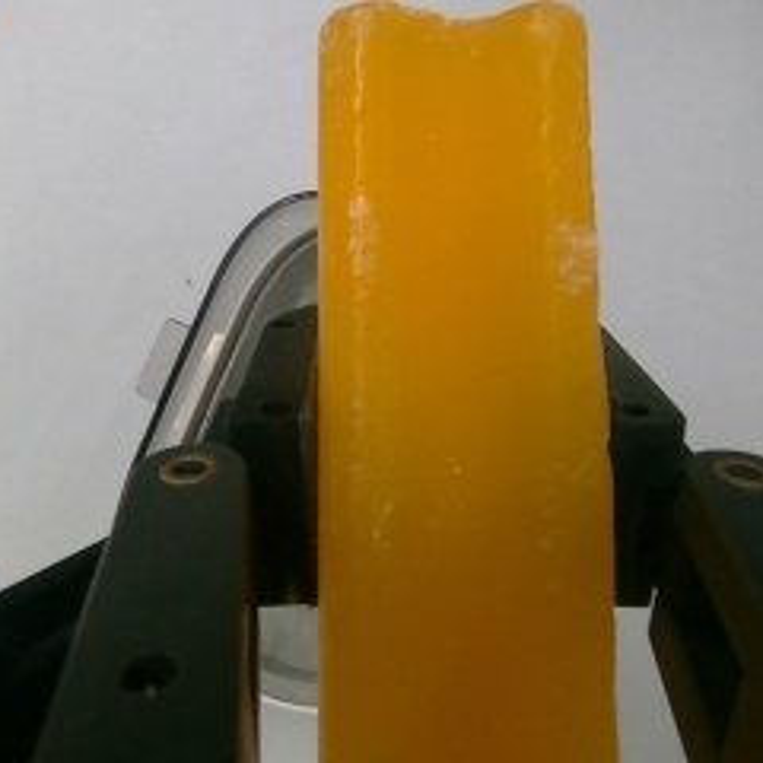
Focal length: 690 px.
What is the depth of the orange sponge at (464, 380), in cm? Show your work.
Physical span ≈ 3.3 cm
Edge pixels: (319, 383), (605, 379)
Span in pixels = √((605 - 319)² + (383 - 379)²) = 286 px
Distance = focal length · physical span / span in pixels = 690 · 3.3 / 286 = 8.0 cm
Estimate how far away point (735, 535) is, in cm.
6.5
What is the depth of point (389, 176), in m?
0.08
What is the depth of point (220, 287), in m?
0.17
